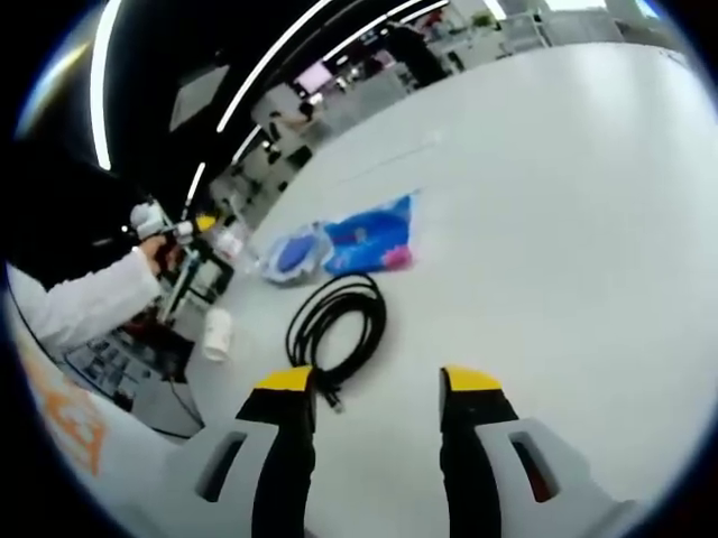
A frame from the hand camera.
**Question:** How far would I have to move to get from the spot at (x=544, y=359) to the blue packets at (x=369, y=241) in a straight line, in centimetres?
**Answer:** Approximately 21 cm

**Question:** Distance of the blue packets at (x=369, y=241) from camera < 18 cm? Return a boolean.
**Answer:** False

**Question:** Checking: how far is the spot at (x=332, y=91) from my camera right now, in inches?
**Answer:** Approximately 115 in

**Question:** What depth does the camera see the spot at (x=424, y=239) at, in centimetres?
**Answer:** Approximately 23 cm

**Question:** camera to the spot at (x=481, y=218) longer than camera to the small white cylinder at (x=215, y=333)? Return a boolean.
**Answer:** False

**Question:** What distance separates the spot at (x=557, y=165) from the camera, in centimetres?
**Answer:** Approximately 17 cm

